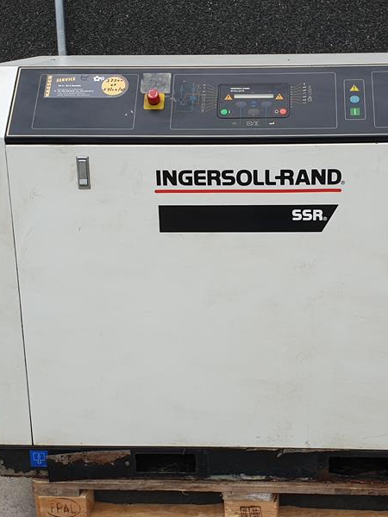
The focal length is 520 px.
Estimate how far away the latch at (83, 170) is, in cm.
128.4
